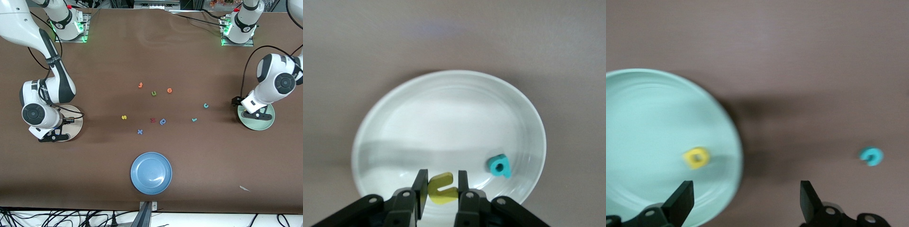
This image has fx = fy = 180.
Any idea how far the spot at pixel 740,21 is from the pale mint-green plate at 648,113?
Approximately 14.8 cm
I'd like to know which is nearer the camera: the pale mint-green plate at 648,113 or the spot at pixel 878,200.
The pale mint-green plate at 648,113
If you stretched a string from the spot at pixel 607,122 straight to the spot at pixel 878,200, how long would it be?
Approximately 36.3 cm
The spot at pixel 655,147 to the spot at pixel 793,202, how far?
Approximately 19.3 cm
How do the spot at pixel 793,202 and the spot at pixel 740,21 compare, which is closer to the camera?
The spot at pixel 740,21
